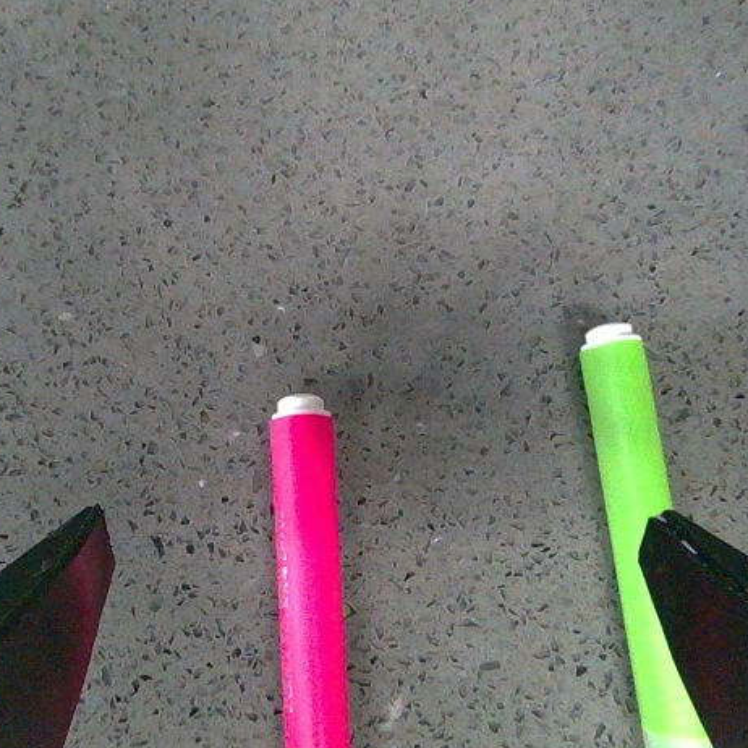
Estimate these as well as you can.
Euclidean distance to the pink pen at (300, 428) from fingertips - 5.4 cm.
